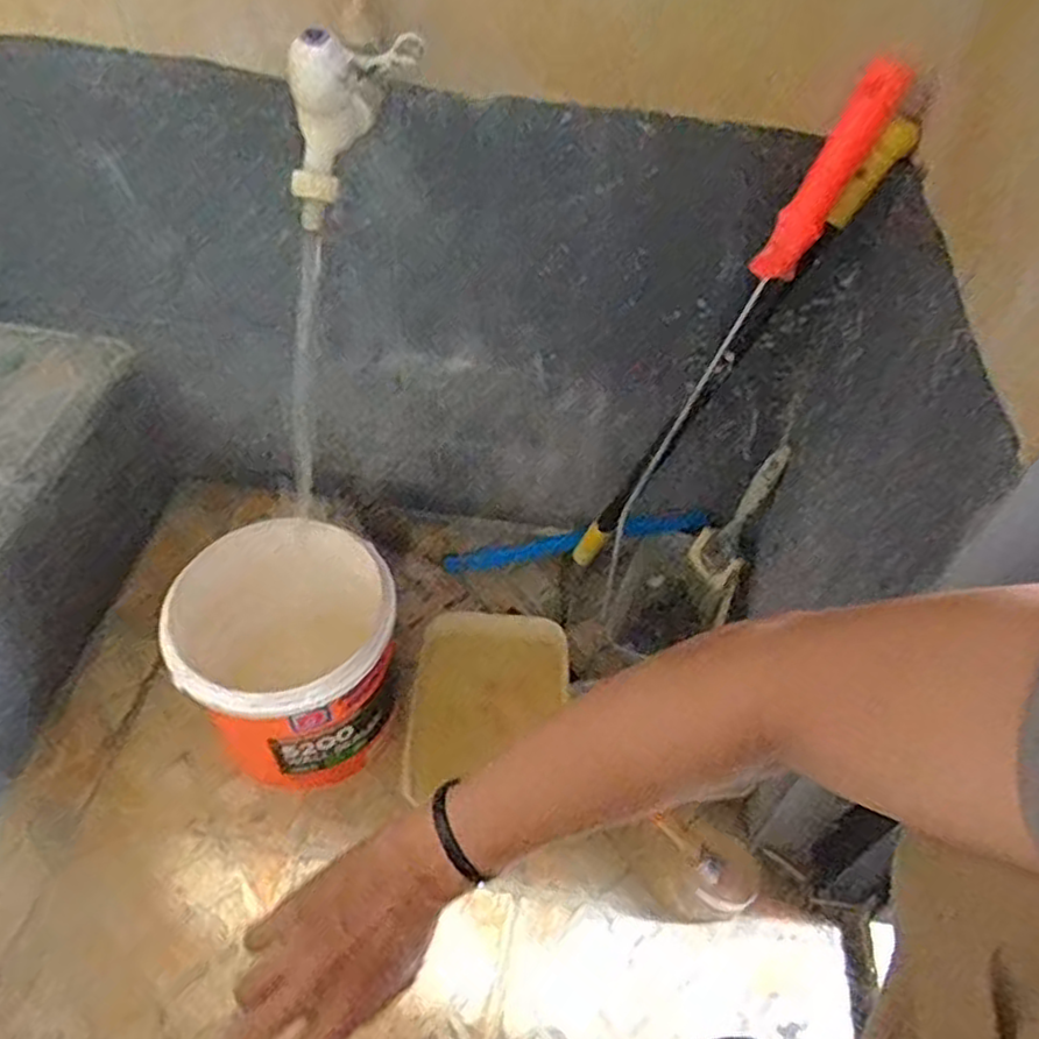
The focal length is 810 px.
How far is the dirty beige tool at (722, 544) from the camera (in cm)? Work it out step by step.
Opposite edges: (782, 442), (709, 627)
True span parallel to the image plane ≈ 21.0 cm
Apparent span = √((782 − 709)² + (627 − 442)²) = 199 px
Distance from the camera = focal length × true span / apparent span = 810 × 21.0 / 199 = 85.5 cm
